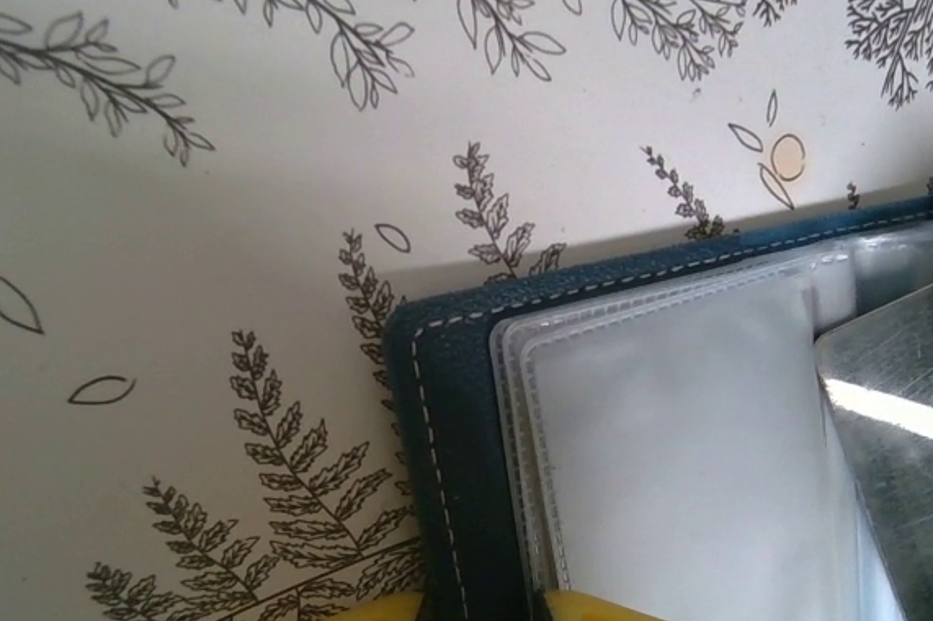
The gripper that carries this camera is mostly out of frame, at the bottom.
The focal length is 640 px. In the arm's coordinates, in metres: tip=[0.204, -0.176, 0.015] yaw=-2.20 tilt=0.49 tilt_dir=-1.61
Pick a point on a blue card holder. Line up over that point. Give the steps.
Blue card holder: at (435, 433)
Where the gripper would land: (485, 617)
Error right in the picture ≈ -0.008 m
Error up in the picture ≈ 0.029 m
Picture right, in the arm's axes = (cos(yaw), sin(yaw)) = (cos(-2.20), sin(-2.20)) = (-0.589, -0.808)
Picture up, in the arm's axes = (-sin(yaw), cos(yaw)) = (0.808, -0.589)
Move = error right * picture right + error up * picture up = -0.008 * (-0.589, -0.808) + 0.029 * (0.808, -0.589) = (0.028, -0.011) m
Target = tip + move = (0.204, -0.176) + (0.028, -0.011) = (0.232, -0.187) m
Distance to move = sqrt(0.028^2 + (-0.011)^2) = 0.030 m
Lined up to begin with (within 0.02 m)? 0.030 >= 0.02, so no
